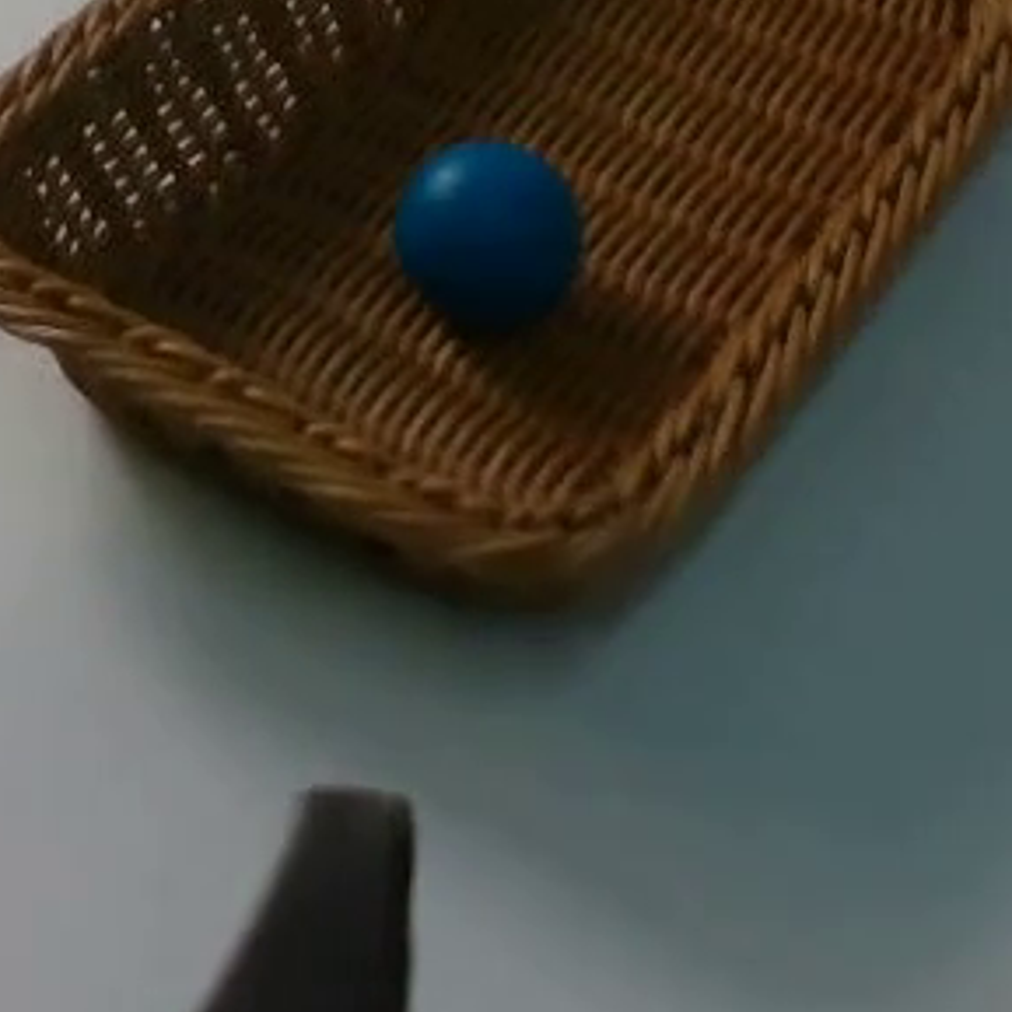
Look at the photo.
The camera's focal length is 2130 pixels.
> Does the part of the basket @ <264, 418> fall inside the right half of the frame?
no
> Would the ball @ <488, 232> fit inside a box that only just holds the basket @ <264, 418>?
yes
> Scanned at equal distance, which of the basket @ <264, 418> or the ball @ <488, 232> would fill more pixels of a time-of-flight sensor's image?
the basket
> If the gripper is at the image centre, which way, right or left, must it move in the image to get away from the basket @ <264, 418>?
right
